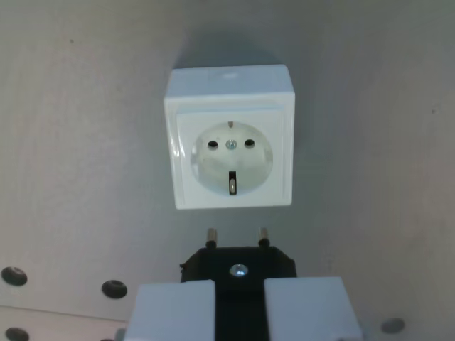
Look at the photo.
Give your best guess for how wide the white socket seen at (229, 115) is. Measure in centimetres.
5.9
